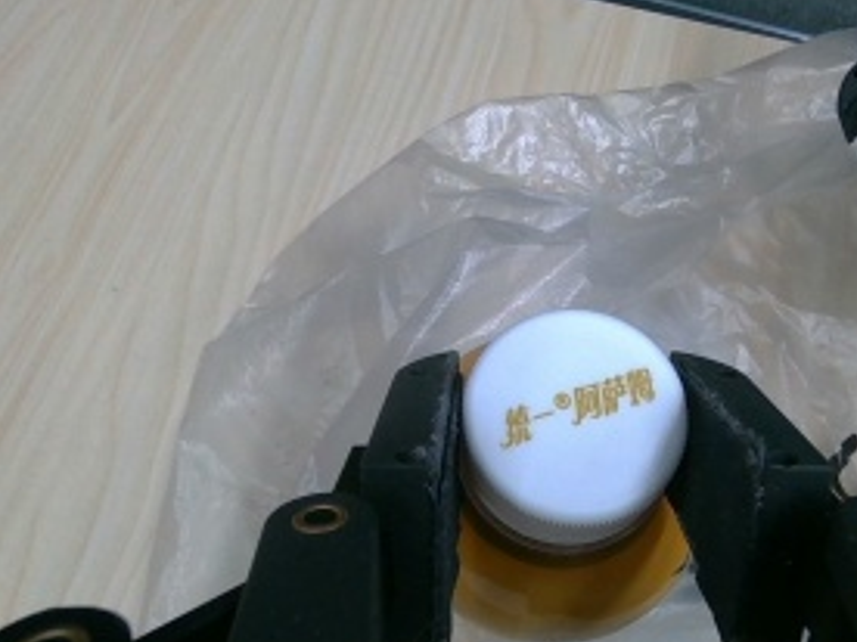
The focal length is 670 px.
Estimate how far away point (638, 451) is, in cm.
8.9
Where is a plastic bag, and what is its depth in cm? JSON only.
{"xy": [678, 206], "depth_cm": 24.1}
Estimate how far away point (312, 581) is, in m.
0.060
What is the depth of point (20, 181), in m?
0.292
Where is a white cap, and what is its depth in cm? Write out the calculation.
Position in the image: (575, 423)
Edges: (574, 311), (574, 547)
Apparent size = 547 - 311 = 236 px
True size ≈ 3.3 cm
Depth = focal length · true size / apparent size = 670 · 3.3 / 236 = 9.4 cm
